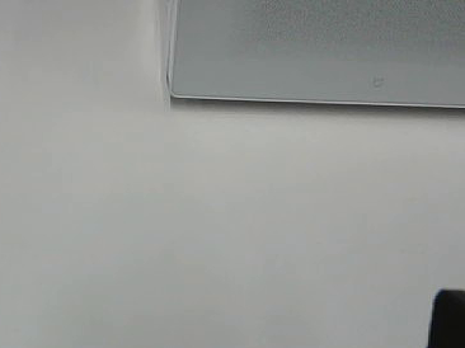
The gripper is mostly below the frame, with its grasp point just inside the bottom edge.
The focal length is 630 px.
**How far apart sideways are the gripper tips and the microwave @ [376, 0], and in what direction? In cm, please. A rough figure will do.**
right by 14 cm

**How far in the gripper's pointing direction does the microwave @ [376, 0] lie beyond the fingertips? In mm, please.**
approx. 347 mm

